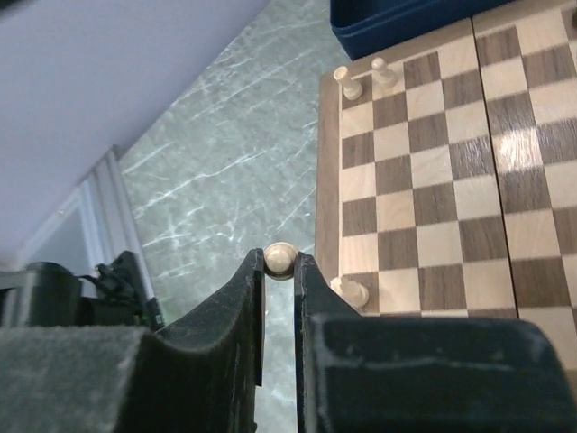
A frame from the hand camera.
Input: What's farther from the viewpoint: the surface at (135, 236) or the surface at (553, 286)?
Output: the surface at (135, 236)
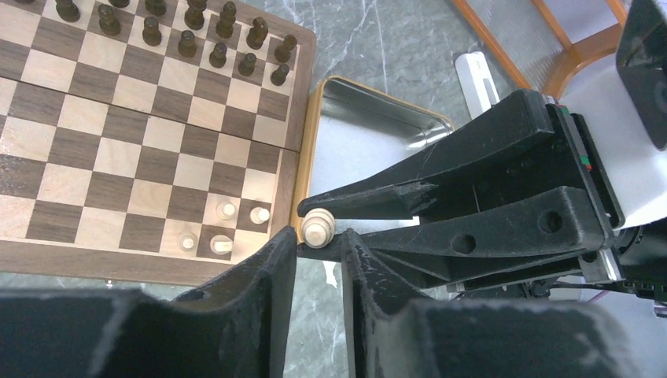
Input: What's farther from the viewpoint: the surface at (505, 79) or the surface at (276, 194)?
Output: the surface at (505, 79)
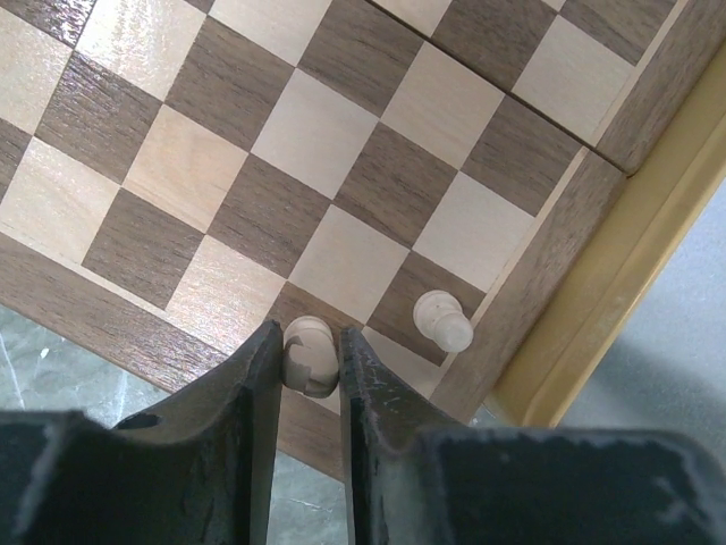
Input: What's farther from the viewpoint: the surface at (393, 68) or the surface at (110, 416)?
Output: the surface at (110, 416)
